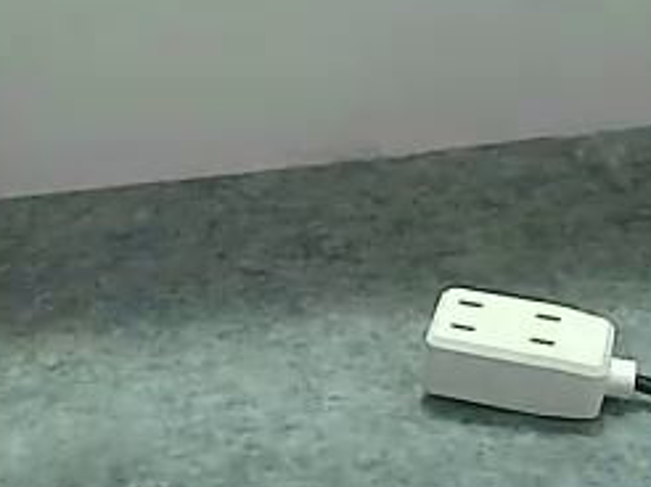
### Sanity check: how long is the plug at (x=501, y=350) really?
Probably 2.2 inches.

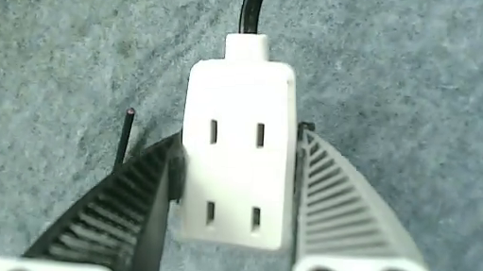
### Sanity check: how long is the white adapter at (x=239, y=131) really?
Probably 2.2 inches.

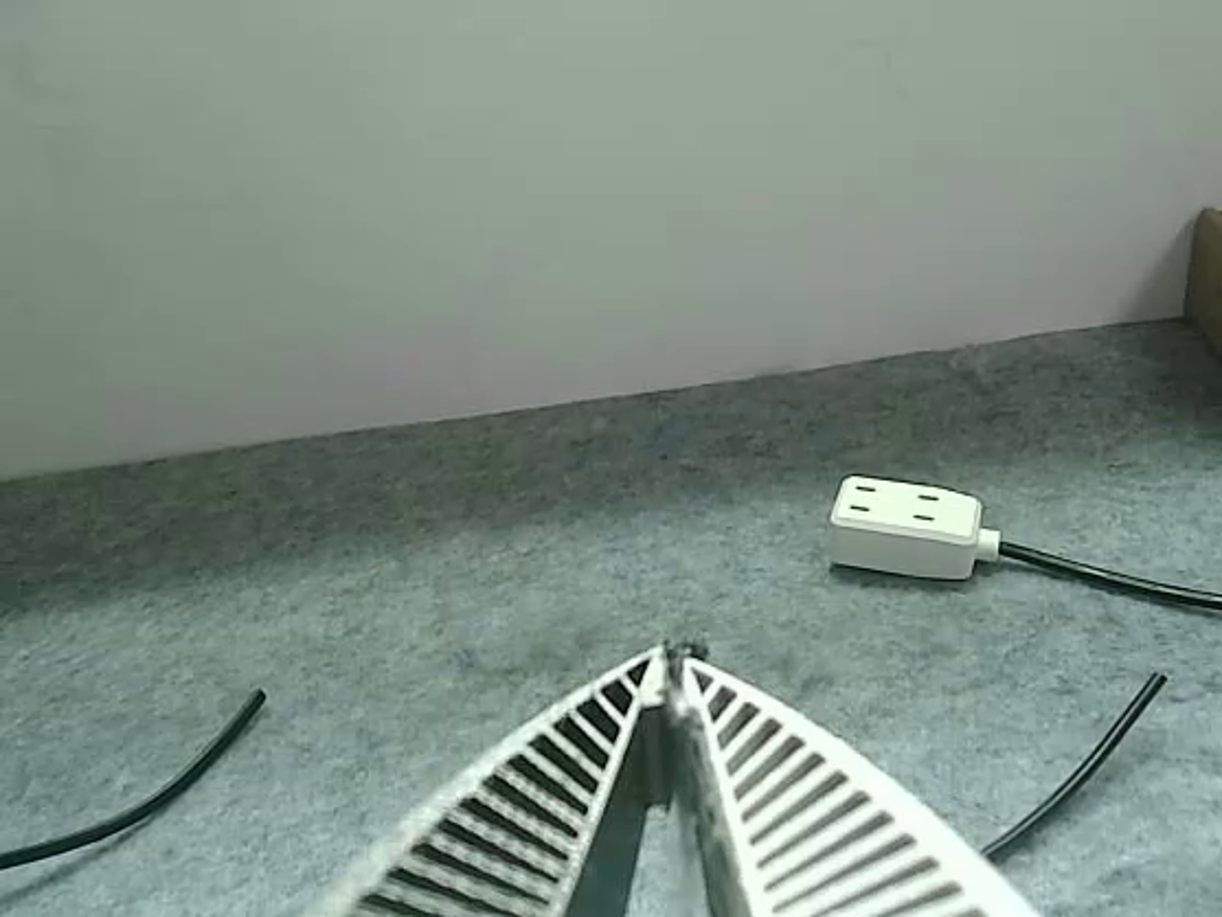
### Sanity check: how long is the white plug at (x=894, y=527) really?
Probably 2.2 inches.

